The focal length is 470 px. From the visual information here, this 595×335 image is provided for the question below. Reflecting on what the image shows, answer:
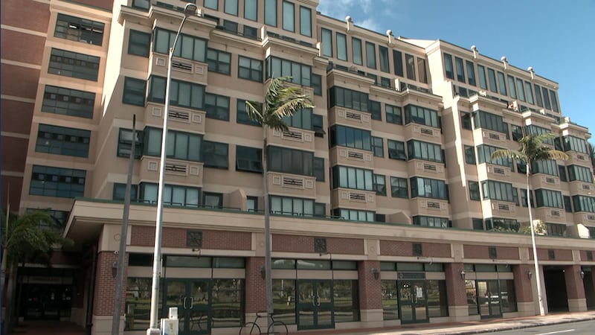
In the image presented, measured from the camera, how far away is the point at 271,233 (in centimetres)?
2423

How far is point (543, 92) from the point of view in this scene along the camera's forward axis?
53625mm

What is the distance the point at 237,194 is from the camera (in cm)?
2844

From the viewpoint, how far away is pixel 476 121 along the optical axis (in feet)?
139

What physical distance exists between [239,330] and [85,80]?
2364 cm

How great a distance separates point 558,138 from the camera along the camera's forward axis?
50.2 m

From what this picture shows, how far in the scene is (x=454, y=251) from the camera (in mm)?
30875

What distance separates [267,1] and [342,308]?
23.5 m

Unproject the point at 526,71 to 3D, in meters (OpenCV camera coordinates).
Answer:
(25.41, -10.62, 52.44)

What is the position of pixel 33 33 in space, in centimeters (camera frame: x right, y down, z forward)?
(-2195, -1114, 3919)

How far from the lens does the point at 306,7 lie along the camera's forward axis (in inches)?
1502

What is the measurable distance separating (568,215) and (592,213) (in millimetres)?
3162

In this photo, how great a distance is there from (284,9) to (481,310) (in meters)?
26.3

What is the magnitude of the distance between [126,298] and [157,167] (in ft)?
27.1

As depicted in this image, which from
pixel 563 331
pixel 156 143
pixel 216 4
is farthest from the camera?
pixel 216 4

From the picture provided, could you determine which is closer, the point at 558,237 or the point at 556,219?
the point at 558,237

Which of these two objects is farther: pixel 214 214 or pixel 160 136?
pixel 160 136

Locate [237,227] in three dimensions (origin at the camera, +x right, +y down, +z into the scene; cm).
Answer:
(-295, 295, 2327)

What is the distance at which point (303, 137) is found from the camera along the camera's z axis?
3222cm

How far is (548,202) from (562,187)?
4.85 m

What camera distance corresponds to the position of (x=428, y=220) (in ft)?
127

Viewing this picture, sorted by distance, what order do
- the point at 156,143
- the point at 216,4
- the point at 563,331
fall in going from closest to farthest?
the point at 563,331 < the point at 156,143 < the point at 216,4

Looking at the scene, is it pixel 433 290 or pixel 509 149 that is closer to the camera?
pixel 433 290
